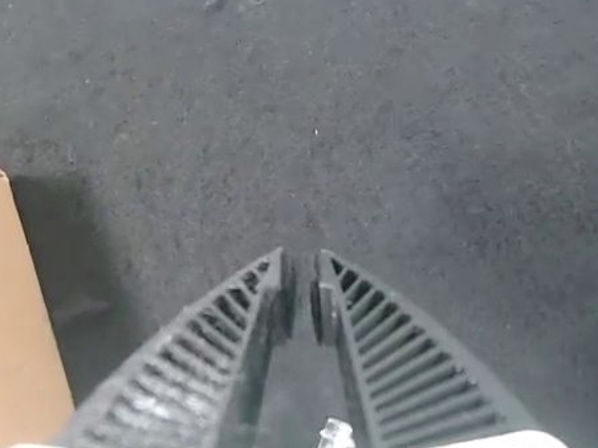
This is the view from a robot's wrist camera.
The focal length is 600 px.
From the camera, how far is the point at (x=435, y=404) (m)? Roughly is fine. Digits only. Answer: 0.09
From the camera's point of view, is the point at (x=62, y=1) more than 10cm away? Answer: Yes
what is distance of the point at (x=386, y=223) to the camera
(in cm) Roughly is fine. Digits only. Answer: 21
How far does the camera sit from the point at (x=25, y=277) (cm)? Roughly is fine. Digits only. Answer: 23
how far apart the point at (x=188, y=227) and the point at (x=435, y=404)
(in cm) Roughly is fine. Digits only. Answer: 15
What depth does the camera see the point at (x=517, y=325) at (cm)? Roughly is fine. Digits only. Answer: 19
